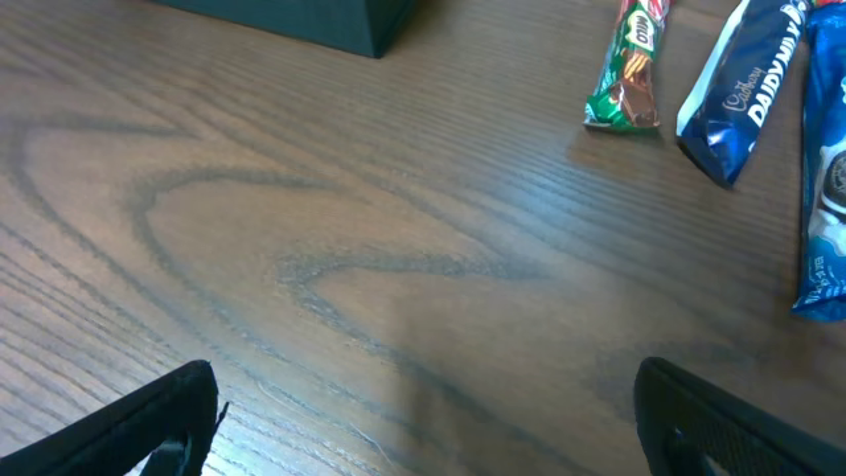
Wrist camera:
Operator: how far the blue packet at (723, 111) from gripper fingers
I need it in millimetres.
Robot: 187 millimeters
